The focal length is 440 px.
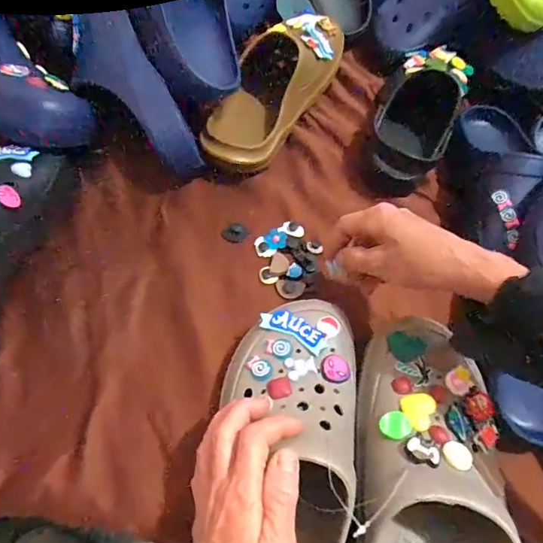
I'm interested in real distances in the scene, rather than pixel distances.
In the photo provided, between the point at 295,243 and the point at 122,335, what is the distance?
0.687 ft

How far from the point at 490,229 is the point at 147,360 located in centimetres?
38.9

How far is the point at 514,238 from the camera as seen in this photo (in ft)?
1.431

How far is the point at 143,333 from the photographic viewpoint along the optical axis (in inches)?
17.69

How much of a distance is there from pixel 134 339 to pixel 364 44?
0.548 m

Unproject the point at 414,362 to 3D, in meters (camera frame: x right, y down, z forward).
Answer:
(0.121, 0.078, 0.373)

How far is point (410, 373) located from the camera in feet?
1.208

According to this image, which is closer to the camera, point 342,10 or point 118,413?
point 118,413

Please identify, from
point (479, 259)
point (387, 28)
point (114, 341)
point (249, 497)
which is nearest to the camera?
point (249, 497)

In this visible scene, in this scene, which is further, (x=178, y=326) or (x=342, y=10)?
(x=342, y=10)

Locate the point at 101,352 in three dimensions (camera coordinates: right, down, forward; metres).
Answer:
(-0.169, 0.080, 0.436)

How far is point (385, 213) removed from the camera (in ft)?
1.147

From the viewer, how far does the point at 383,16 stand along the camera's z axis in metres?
0.645

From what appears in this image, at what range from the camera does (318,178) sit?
55.8 centimetres

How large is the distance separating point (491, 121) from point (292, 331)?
40.1 cm

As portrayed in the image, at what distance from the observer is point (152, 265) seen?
0.485 metres

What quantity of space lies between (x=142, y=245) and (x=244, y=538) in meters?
0.328

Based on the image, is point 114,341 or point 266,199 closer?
point 114,341

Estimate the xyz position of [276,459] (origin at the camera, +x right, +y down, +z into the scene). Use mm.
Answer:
(3, 120, 280)

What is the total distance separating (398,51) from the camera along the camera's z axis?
2.051ft

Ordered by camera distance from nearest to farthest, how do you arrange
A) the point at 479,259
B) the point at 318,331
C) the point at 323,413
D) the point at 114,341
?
the point at 479,259 < the point at 323,413 < the point at 318,331 < the point at 114,341

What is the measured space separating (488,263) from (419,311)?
175 millimetres

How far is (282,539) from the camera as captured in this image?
256mm
